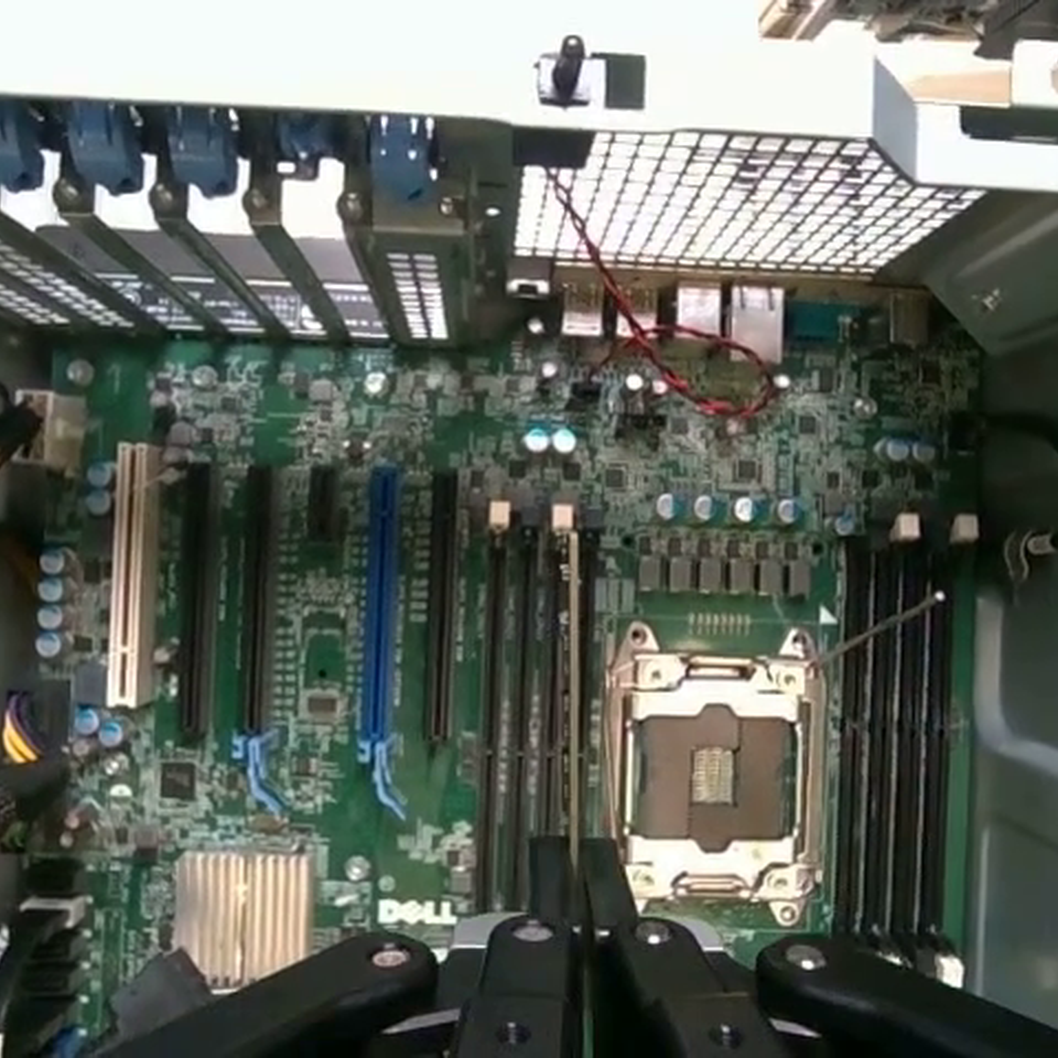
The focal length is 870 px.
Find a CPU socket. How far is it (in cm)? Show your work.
Pixel: (719, 754)
Opposite edges: (711, 897), (721, 657)
Apparent size = sqrt((721 - 711)^2 + (897 - 657)^2) = 240 px
True size ≈ 8.2 cm
Depth = focal length * true size / apparent size = 870 * 8.2 / 240 = 29.7 cm
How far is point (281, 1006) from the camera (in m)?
0.089
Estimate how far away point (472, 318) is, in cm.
26.9
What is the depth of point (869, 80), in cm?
15.1
